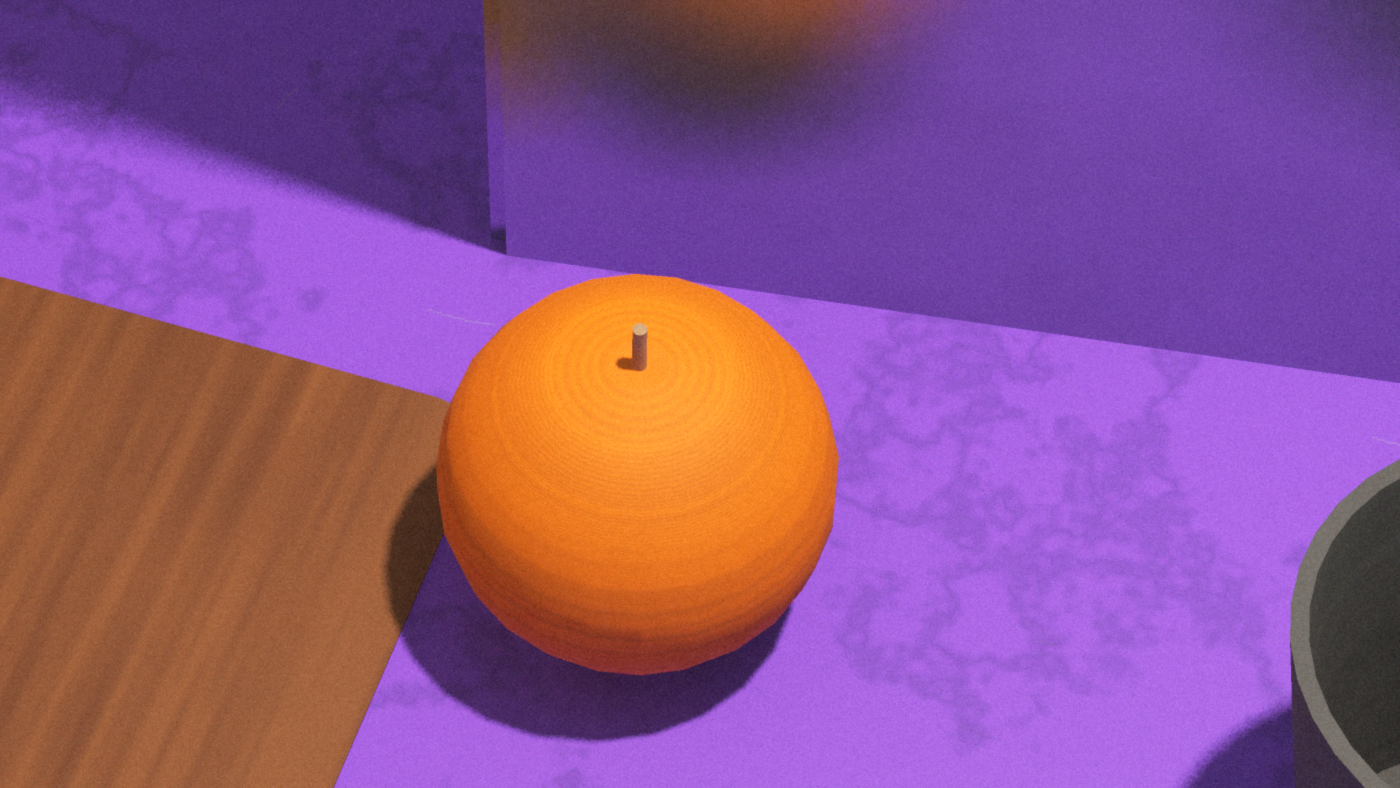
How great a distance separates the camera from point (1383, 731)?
2.343 ft

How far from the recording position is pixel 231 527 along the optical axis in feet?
2.466

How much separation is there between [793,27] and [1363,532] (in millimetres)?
137

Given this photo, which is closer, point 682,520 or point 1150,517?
point 682,520

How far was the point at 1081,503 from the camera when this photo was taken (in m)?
0.759

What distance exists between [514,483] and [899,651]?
8.7cm

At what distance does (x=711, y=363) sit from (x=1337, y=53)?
119 mm

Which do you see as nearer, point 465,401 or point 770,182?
point 465,401

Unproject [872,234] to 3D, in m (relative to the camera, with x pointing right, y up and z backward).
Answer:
(0.032, 0.030, -0.767)

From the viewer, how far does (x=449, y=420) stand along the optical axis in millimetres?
712

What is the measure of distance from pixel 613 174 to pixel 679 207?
0.047ft

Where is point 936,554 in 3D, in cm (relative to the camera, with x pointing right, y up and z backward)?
(4.3, -2.9, -75.2)

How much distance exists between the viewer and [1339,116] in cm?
71.9

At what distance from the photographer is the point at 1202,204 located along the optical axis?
744 millimetres

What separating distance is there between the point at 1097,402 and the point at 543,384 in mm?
126

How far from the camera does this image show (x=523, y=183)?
30.37 inches

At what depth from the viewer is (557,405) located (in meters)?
0.693

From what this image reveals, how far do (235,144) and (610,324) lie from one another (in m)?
0.132

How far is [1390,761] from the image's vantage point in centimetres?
72.2

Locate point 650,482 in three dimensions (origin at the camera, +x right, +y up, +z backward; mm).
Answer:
(-8, -15, -688)
